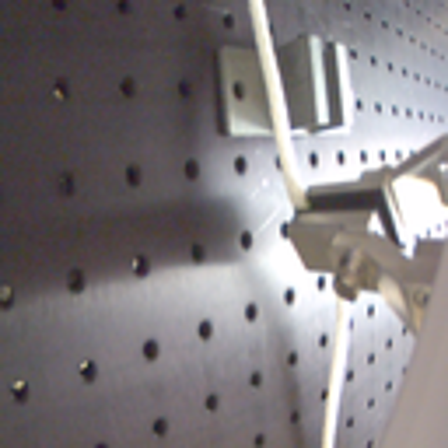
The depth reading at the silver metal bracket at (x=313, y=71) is 14.3 cm.
